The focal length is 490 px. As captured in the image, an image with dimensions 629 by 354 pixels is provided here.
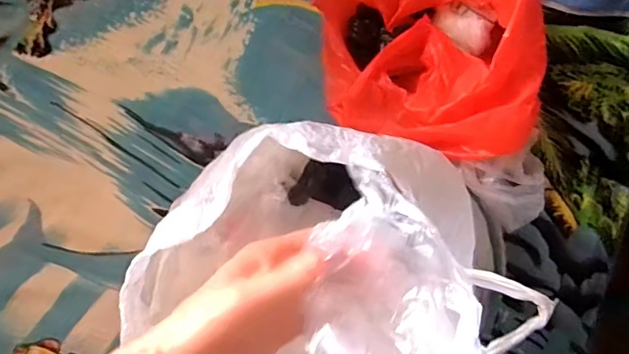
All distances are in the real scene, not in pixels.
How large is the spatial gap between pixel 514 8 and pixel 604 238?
310mm

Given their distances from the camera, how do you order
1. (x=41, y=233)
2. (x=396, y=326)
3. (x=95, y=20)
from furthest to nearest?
(x=95, y=20), (x=41, y=233), (x=396, y=326)

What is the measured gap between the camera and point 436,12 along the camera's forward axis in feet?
2.014

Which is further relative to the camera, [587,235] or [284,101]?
[284,101]

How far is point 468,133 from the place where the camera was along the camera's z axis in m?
0.536

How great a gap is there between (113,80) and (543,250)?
0.586 meters

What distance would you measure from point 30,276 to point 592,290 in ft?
2.192

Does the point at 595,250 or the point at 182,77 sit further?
the point at 182,77

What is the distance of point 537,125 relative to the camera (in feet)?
1.974

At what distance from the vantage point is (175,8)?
2.259 feet

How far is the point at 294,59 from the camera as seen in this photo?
26.74 inches

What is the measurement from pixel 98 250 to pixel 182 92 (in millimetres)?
221

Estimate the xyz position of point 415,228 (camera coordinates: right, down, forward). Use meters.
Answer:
(0.066, 0.033, 0.314)

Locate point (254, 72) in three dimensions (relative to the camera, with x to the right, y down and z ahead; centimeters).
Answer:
(-7.8, -14.1, 66.6)

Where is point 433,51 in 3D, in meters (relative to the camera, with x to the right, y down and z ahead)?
(0.144, -0.153, 0.574)

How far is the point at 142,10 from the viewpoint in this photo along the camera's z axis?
0.691 metres

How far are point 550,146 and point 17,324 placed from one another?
2.161 feet

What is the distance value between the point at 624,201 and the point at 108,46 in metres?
0.710

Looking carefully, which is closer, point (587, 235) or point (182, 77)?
point (587, 235)

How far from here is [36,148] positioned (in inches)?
25.34

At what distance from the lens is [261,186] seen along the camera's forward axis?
0.516 m

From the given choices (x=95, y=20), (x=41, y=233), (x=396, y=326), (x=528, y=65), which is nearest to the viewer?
(x=396, y=326)

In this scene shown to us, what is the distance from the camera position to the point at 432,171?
446 mm
